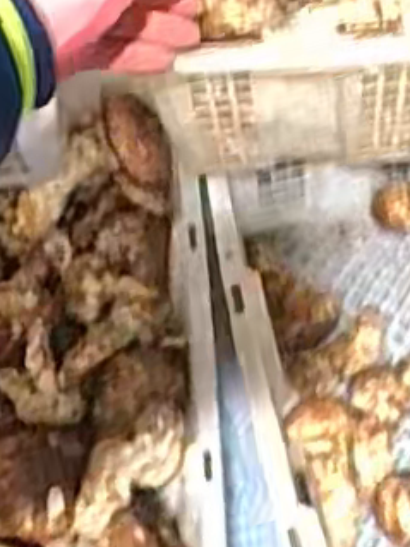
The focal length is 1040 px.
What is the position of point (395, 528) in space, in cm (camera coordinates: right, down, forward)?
(13.2, 17.5, 73.3)

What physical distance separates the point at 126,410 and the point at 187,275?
99 millimetres

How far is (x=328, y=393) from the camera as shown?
792mm

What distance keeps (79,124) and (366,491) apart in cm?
33.9

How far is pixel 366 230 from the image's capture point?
0.885m

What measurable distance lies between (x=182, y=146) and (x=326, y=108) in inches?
4.13

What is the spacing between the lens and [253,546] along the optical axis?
31.23 inches

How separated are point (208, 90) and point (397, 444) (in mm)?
323

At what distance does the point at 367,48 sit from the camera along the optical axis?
0.592 m

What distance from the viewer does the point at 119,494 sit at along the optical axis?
705mm

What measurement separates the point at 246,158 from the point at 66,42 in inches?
10.14

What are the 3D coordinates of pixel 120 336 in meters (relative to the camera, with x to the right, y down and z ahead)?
(-0.058, 0.043, 0.734)

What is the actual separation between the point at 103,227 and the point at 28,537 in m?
0.250

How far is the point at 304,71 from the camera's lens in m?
0.600

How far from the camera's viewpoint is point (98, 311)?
0.750 metres

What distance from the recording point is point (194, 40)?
57.5cm

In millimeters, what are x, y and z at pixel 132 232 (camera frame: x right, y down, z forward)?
(-54, -31, 786)

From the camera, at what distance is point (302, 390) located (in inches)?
31.75
